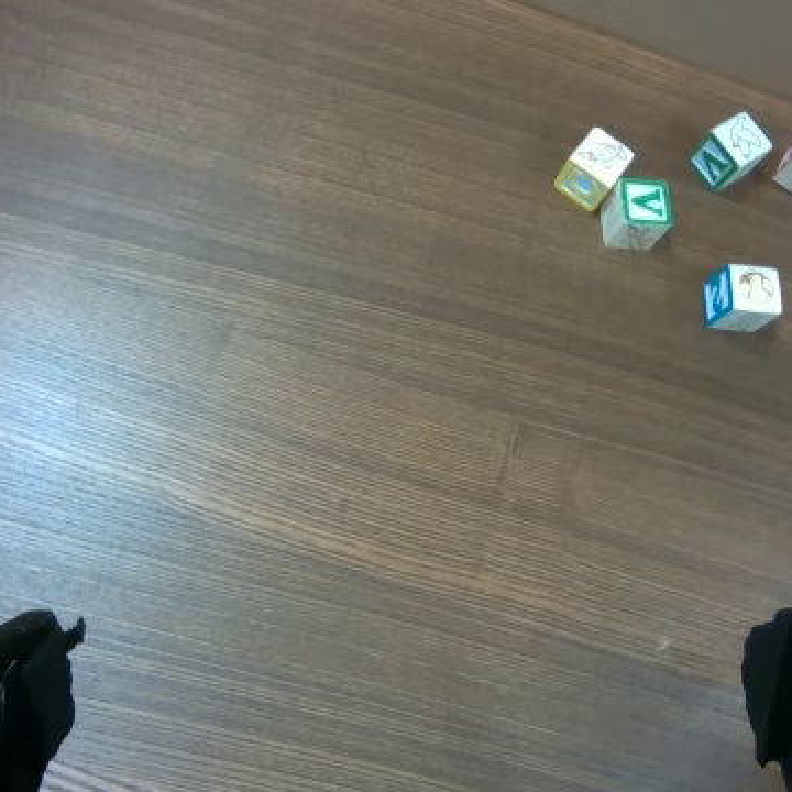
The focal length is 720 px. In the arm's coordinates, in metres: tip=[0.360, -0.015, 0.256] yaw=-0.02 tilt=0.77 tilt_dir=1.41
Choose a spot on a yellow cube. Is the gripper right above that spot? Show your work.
Yellow cube: at (601, 157)
Where the gripper would land: (338, 631)
Error right in the image ≈ 0.143 m
Error up in the image ≈ 0.268 m
Image right, in the arm's axes = (cos(yaw), sin(yaw)) = (cos(-0.02), sin(-0.02)) = (1.000, -0.020)
Image up, in the arm's axes = (-sin(yaw), cos(yaw)) = (0.020, 1.000)
Move = error right · image right + error up · image up = 0.143 · (1.000, -0.020) + 0.268 · (0.020, 1.000) = (0.148, 0.265) m
New position = tip + move = (0.360, -0.015) + (0.148, 0.265) = (0.508, 0.250) m
Distance to move = √(0.148² + 0.265²) = 0.304 m
Lined up (within 0.02 m)? 0.304 ≥ 0.02, so no
